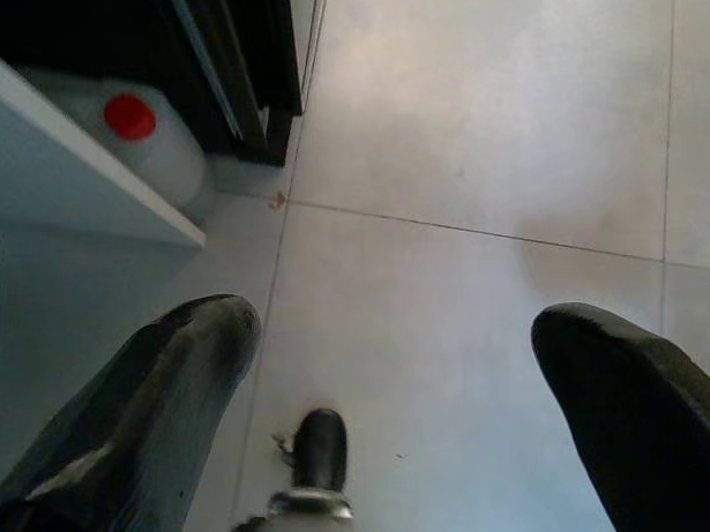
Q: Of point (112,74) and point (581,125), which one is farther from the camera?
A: point (581,125)
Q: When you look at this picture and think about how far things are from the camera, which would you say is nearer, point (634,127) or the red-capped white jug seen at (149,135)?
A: red-capped white jug seen at (149,135)
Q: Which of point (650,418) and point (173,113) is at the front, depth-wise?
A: point (650,418)
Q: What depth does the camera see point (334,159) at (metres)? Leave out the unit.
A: 0.707
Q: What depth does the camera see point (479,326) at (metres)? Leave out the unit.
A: 0.684
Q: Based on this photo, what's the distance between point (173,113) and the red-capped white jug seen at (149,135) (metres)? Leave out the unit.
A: 0.053
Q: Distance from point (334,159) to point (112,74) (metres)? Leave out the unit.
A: 0.321
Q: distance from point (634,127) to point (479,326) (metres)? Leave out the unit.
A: 0.428
